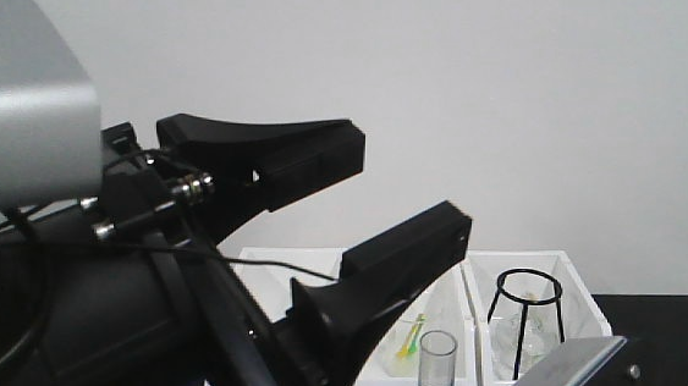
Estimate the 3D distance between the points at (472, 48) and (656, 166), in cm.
33.4
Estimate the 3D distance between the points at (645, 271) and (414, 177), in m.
0.408
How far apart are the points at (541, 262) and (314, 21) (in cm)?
46.2
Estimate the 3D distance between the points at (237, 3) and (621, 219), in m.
0.642
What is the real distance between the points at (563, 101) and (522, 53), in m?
0.094
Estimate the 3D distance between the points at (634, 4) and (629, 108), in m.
0.140
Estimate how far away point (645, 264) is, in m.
0.961
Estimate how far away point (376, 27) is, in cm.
80.8
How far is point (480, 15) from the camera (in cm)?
80.0
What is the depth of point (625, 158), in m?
0.893
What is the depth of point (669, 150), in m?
0.880
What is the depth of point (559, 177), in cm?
89.4
